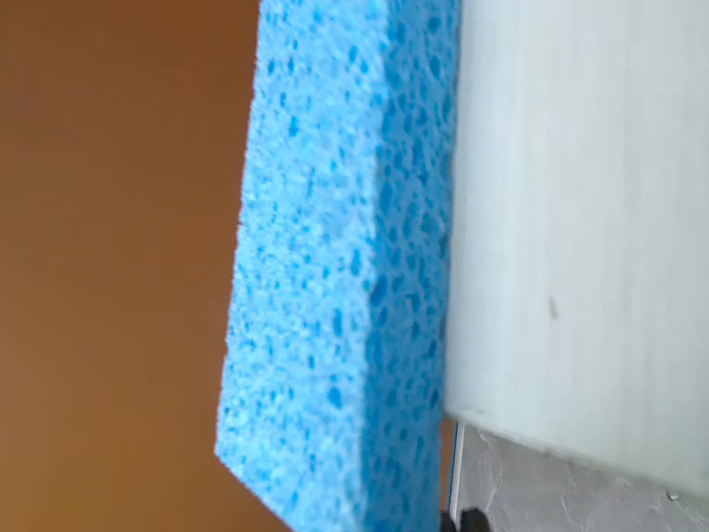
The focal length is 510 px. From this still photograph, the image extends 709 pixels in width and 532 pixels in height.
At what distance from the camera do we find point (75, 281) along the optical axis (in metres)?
0.51

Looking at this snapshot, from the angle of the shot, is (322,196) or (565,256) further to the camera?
(322,196)

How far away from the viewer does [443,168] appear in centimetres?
8.2

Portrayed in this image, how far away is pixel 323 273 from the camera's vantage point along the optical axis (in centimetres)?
9.0

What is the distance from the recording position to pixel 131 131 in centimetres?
51.8

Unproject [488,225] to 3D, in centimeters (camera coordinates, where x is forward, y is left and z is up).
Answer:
(7.4, -2.0, 0.6)

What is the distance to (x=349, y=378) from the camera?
78 mm

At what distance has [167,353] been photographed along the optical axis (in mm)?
541

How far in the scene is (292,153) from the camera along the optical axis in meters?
0.11

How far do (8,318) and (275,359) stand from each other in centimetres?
46.6

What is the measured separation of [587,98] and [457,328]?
37 millimetres

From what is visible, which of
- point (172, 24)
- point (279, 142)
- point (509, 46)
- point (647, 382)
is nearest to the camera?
point (647, 382)

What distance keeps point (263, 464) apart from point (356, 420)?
3.7 centimetres

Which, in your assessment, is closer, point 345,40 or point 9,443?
point 345,40

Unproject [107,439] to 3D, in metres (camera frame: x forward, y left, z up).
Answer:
(0.525, 0.214, -0.144)

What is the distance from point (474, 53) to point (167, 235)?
1.613 ft

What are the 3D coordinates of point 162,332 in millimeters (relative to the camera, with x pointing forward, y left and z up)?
(539, 174, -57)

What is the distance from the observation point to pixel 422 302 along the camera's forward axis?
0.08 m

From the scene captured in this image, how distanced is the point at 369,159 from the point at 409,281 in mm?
18

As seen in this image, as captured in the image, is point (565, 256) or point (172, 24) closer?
point (565, 256)

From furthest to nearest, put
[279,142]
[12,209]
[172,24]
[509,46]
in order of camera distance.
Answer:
[172,24], [12,209], [279,142], [509,46]

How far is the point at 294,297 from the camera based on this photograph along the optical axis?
10.0 cm

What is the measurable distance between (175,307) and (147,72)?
0.21 metres
